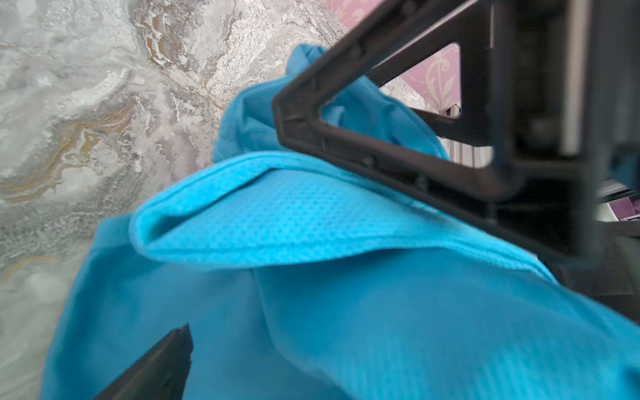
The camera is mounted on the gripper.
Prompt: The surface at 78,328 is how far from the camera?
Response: Maybe 5 inches.

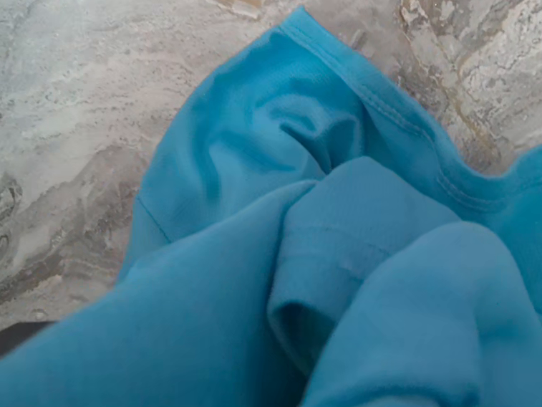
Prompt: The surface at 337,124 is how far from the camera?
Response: Maybe 8 inches.

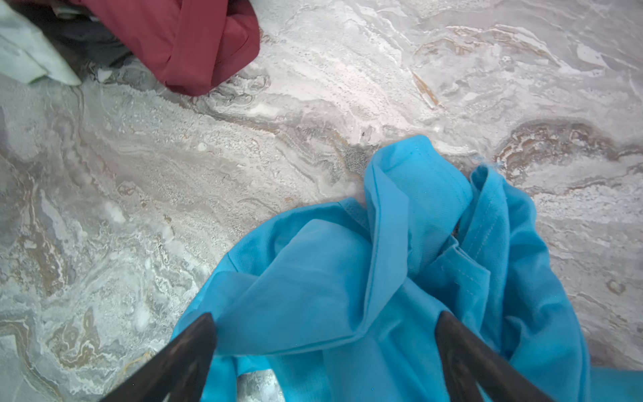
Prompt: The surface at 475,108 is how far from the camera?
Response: Maybe 10 inches.

